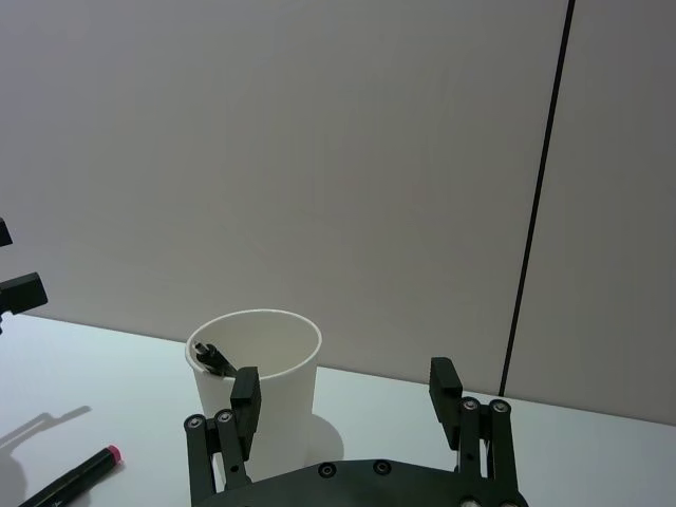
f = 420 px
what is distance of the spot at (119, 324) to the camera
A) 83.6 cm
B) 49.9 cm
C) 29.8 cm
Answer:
B
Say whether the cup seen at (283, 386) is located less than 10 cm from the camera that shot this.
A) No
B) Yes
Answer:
A
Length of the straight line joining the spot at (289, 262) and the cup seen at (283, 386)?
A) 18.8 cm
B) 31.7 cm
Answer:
A
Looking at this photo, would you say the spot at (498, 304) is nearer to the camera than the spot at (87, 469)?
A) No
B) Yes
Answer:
A
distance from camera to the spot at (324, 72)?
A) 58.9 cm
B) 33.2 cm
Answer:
B
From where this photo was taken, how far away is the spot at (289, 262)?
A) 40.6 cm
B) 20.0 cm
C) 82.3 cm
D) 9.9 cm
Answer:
A
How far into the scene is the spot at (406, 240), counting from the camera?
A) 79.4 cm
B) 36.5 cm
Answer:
B
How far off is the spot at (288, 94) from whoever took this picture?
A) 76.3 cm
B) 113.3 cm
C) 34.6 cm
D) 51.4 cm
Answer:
C
